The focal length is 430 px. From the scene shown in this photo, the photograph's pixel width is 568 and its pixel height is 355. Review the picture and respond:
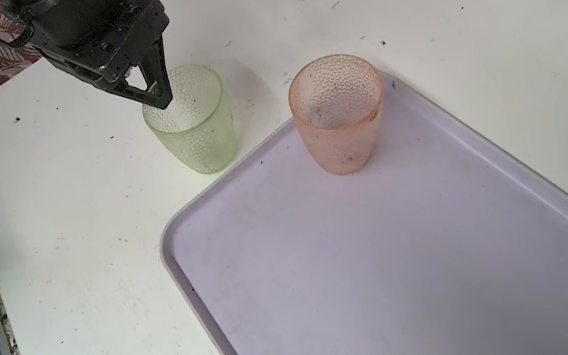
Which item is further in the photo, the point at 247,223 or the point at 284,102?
the point at 284,102

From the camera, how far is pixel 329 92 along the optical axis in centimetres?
37.9

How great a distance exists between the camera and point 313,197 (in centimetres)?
38.2

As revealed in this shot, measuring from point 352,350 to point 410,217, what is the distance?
11.1cm

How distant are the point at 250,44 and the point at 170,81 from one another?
0.15 metres

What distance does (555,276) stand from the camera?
31.4 cm

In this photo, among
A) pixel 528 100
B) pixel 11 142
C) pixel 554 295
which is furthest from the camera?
pixel 11 142

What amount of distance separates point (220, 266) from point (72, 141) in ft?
0.79

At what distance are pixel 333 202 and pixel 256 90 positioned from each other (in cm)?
15.7

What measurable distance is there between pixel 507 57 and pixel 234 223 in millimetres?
303

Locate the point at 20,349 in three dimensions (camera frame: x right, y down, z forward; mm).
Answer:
(-227, 139, 366)

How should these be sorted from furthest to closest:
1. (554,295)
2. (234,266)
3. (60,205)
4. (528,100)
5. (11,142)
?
(11,142) > (60,205) > (528,100) > (234,266) > (554,295)

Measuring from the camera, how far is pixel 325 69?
35.8cm

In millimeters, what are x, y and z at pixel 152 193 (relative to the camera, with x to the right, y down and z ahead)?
(-130, 15, 421)

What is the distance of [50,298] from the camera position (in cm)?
38.5

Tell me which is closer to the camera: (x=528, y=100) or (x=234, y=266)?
(x=234, y=266)

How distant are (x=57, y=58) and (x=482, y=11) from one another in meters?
0.41

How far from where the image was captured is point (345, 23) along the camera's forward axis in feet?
1.60

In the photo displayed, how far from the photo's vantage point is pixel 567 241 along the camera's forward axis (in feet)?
1.06

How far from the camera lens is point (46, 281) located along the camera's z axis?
395mm

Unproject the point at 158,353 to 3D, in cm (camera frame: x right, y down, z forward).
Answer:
(-10.1, 13.2, 34.2)

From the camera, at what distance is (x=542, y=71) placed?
15.98 inches

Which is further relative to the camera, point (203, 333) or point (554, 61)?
point (554, 61)
